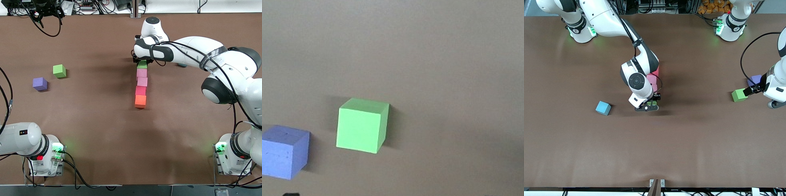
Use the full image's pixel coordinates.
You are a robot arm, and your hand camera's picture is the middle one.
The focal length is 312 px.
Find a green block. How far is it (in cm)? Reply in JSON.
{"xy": [362, 126], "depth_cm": 43.7}
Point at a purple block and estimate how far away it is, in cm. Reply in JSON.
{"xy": [279, 153], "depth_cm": 46.6}
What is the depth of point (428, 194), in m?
0.516
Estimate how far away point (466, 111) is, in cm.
47.7
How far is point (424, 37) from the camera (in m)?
0.458
